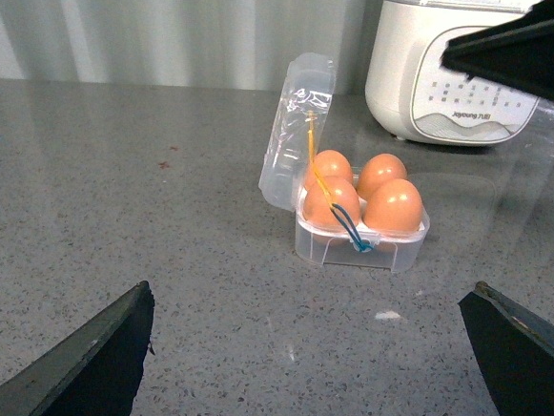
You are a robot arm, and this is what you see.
Query: If I drew a straight line from the box seen at x=359, y=254 to the spot at x=350, y=344, how long would it be? I need it in cm. Just the number.
Result: 7.3
Query: Judging from the image, how far is the spot at x=330, y=209 from the spot at x=439, y=351? I need it in cm. Just the number.
Result: 11.0
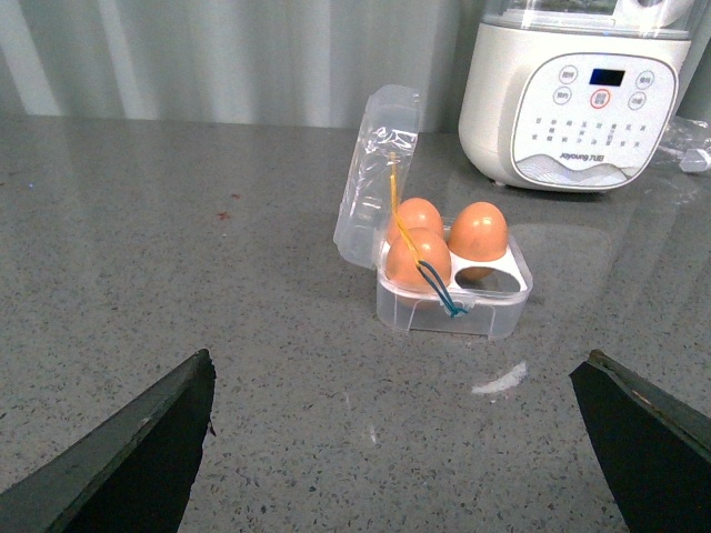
Query: If I drew a straight line from the box seen at x=446, y=311 to the spot at x=288, y=489, how long would it be? I need it in cm. Just the number.
Result: 13.3
Query: Judging from the image, how far is the spot at x=547, y=48 from the spot at x=96, y=464? I need it in cm. Just the number.
Result: 47.4
